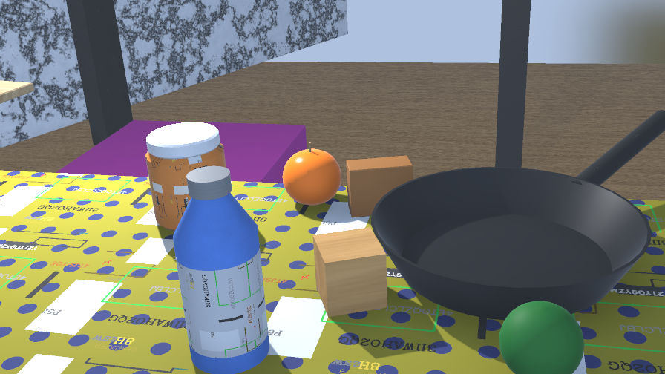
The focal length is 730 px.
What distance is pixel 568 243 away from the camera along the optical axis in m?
0.683

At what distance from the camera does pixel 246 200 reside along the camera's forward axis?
2.692 ft

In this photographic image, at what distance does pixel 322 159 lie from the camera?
2.541 feet

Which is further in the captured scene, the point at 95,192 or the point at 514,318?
the point at 95,192

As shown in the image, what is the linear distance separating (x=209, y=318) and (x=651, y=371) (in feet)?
1.031

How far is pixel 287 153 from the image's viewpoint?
94.47 inches

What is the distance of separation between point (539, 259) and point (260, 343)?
27.3 centimetres

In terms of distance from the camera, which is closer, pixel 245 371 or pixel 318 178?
pixel 245 371

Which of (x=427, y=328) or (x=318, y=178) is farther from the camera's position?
(x=318, y=178)

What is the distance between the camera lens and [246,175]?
2.182m

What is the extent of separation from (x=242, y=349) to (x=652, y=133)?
0.507 m

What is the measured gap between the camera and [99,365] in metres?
0.553

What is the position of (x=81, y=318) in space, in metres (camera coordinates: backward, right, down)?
(-0.614, -0.211, 0.111)

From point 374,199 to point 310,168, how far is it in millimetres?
74

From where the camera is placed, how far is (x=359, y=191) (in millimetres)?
755

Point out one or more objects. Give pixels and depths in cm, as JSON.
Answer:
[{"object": "bottle", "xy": [220, 277], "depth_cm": 50.3}, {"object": "box", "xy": [374, 181], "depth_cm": 75.2}, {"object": "jar", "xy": [174, 163], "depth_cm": 71.9}, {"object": "pan", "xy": [516, 233], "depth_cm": 70.8}]

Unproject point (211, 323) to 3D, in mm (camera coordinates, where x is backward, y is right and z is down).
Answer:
(-517, -86, 97)

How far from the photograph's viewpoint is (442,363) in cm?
53.5
